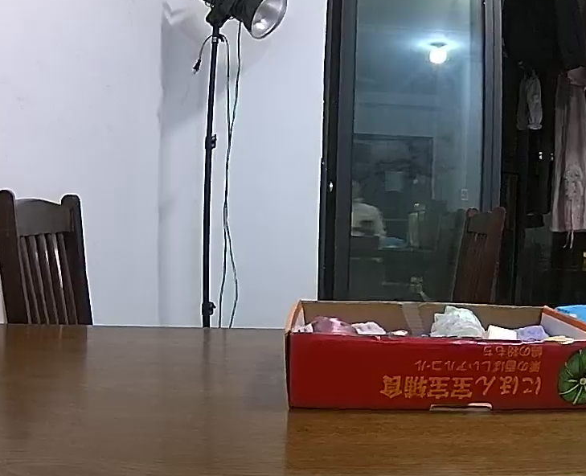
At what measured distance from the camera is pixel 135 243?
6.312 feet

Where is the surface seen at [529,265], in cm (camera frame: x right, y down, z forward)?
(147.4, 14.5, 356.5)

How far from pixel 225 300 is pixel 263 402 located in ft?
5.359

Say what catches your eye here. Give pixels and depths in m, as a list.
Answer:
- brown wooden tabletop (359, 445): 0.438 m

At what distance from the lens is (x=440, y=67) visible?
7.441 ft

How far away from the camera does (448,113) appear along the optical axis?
2.281 metres

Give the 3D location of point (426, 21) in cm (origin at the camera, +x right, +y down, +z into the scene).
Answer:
(50.7, -88.0, 225.7)

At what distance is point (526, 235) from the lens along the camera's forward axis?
138.81 inches

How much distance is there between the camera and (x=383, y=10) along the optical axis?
2.257 meters

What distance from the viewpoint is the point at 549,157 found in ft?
11.013

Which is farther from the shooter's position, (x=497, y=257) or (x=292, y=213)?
(x=292, y=213)

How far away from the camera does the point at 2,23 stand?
101.4cm

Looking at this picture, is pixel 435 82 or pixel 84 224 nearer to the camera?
pixel 84 224

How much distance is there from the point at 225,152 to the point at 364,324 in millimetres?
1530

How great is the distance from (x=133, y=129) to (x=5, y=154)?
2.670ft

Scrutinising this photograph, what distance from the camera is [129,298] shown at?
6.180 ft

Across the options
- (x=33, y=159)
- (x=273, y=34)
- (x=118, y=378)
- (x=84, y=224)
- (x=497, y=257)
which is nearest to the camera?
(x=118, y=378)

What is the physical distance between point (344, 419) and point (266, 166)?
171.3 centimetres
